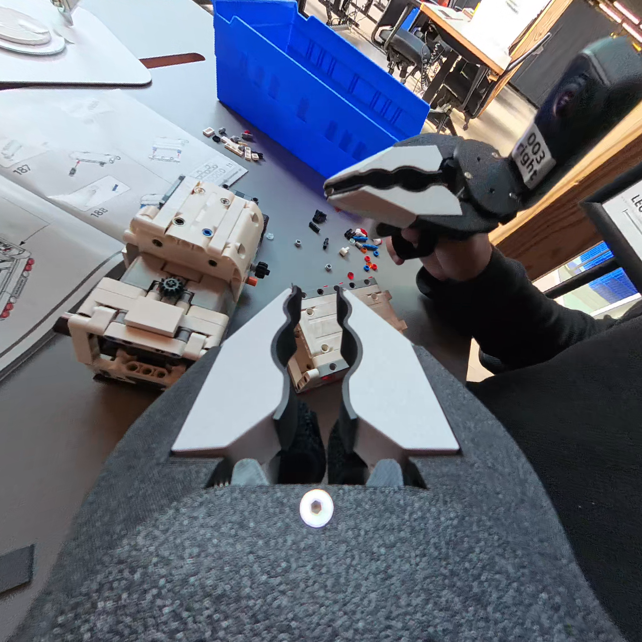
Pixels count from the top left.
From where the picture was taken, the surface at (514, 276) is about 11.4 inches away.
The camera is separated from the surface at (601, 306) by 91.5 inches.
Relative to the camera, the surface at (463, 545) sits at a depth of 1.8 inches.
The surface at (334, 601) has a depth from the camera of 1.6 inches.
